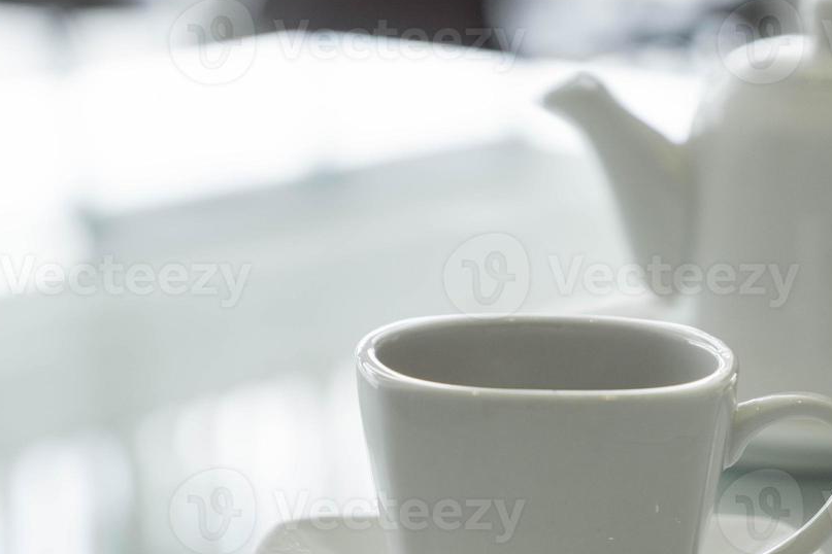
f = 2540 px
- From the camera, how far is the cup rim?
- 0.573 metres
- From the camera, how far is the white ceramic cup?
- 0.529 metres
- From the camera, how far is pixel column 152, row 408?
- 0.787 metres
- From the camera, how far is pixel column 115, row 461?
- 0.739 metres
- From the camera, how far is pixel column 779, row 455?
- 0.697 metres
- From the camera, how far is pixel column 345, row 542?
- 0.626 metres
